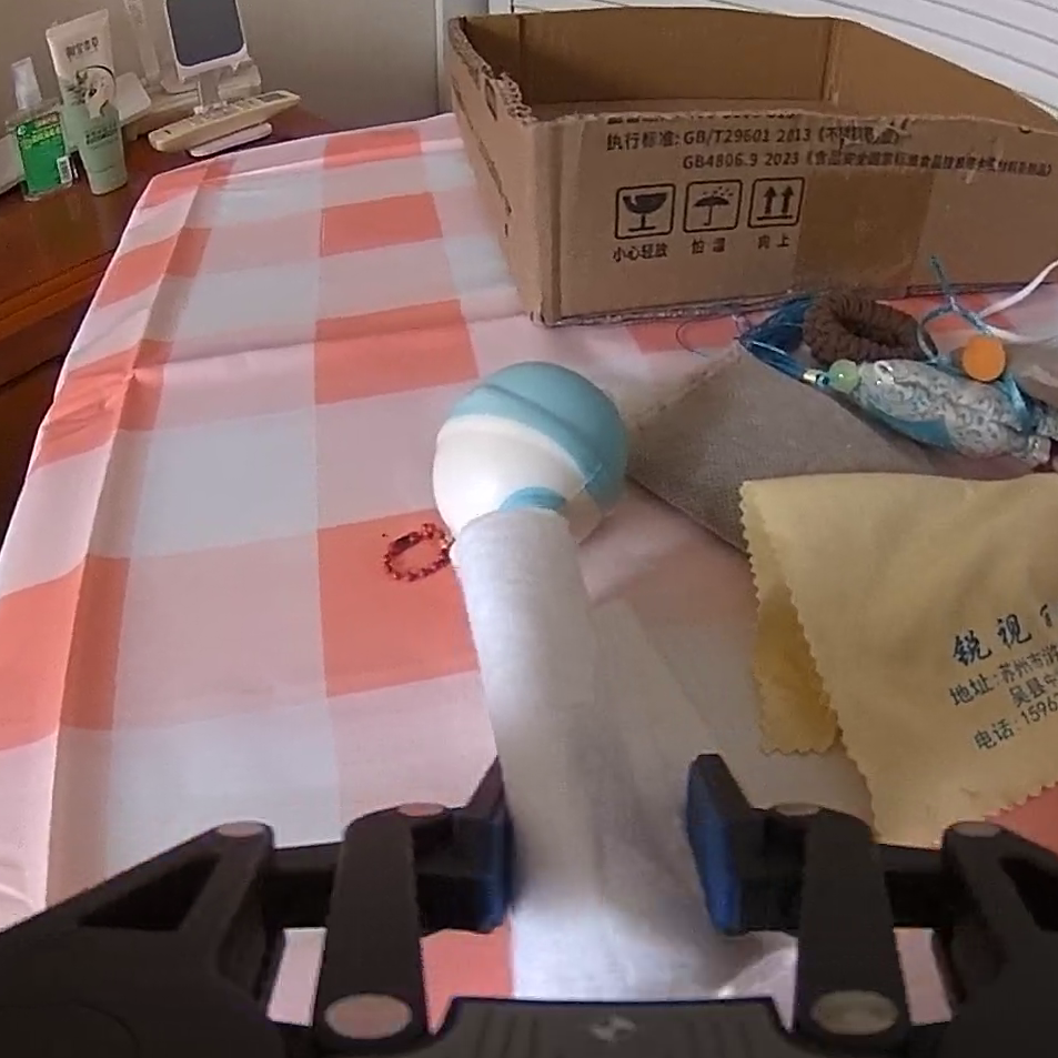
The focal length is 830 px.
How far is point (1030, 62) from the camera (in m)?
0.464
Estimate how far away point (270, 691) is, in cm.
18.2
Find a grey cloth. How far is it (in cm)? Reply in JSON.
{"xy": [746, 424], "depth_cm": 22.7}
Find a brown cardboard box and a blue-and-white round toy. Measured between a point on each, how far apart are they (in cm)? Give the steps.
Brown cardboard box: at (654, 154), depth ≈ 23.8 cm
Blue-and-white round toy: at (537, 434), depth ≈ 18.3 cm
Difference across the image ≈ 10.6 cm
Depth difference = 23.8 - 18.3 = 5.5 cm
Total distance = sqrt(difference across the image^2 + depth difference^2) = sqrt(10.6^2 + 5.5^2) = 11.9 cm
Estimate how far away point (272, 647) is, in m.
0.190
